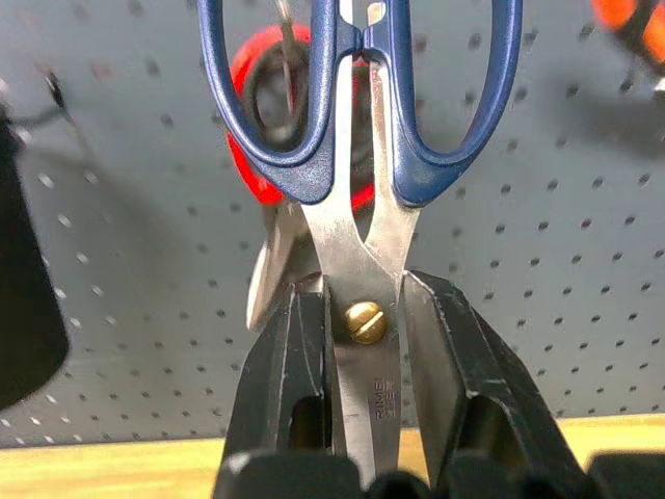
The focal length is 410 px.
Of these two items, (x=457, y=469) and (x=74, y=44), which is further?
(x=74, y=44)

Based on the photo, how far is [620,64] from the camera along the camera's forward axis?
0.182 metres

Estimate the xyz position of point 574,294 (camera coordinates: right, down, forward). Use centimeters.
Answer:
(15.0, 2.7, 25.3)

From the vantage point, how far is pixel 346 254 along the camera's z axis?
9.9 centimetres

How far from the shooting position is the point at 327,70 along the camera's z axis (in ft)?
0.295

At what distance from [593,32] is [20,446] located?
1.639ft

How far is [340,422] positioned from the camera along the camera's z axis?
0.109m

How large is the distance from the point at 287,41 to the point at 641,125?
0.565 ft

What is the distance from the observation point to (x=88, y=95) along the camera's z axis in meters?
0.193

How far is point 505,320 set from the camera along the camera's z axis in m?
0.265

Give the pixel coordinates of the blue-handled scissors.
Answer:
(357, 113)

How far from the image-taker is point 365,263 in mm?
100

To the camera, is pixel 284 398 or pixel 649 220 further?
pixel 649 220

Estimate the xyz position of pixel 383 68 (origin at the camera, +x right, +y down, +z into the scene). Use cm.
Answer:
(1.2, -4.2, 9.4)

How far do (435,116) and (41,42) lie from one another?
18.2cm

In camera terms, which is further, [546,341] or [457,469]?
[546,341]

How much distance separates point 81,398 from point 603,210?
38.7cm

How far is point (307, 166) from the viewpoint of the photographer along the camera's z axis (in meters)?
0.093
